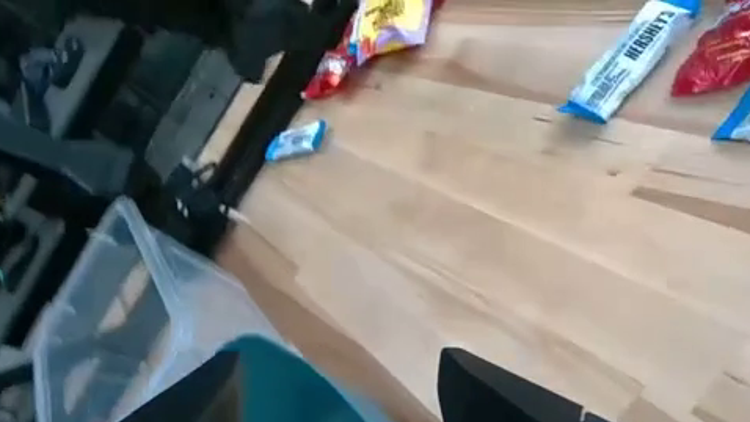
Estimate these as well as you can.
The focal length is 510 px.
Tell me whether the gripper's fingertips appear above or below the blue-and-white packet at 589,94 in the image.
below
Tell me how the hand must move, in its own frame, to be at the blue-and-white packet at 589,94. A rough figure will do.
right: 7in, then up: 2in, then forward: 10in
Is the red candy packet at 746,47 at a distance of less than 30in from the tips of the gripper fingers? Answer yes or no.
yes
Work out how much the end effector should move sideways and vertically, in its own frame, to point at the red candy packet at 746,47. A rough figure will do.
right: 9in, then up: 3in
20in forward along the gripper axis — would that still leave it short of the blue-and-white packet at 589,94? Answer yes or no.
no
